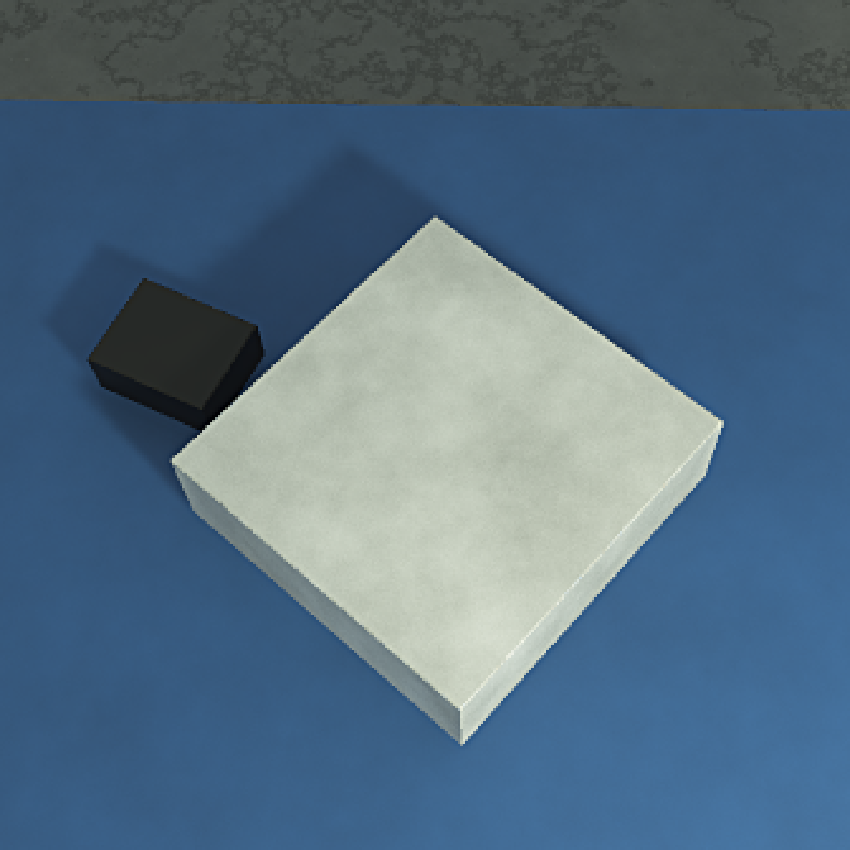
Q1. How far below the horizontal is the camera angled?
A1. 62°

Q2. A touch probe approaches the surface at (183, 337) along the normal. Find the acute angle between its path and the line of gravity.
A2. 0°

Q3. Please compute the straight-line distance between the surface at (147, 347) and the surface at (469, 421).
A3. 18 centimeters

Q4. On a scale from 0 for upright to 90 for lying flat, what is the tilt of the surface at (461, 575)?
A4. 90°

